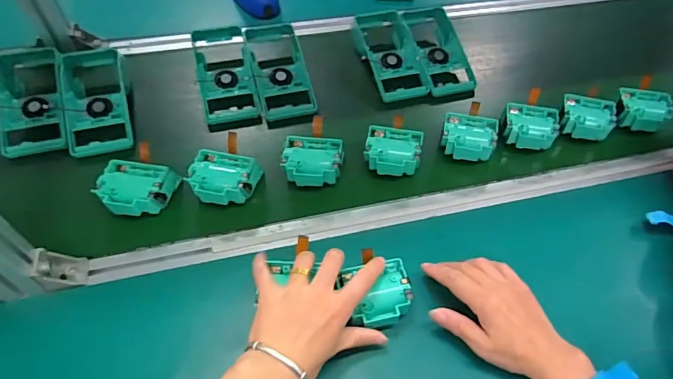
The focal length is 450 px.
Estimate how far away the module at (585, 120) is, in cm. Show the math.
Opposite edges: (560, 117), (616, 117)
Physical size ≈ 8.3 cm
Apparent size = 616 - 560 = 56 px
Distance from the camera = focal length × physical size / apparent size = 450 × 8.3 / 56 = 66.7 cm
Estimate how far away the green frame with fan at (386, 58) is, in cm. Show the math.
Opposite edges: (375, 13), (404, 101)
Physical size ≈ 15.4 cm
Apparent size = √((404 - 375)² + (101 - 13)²) = 93 px
Distance from the camera = focal length × physical size / apparent size = 450 × 15.4 / 93 = 74.5 cm
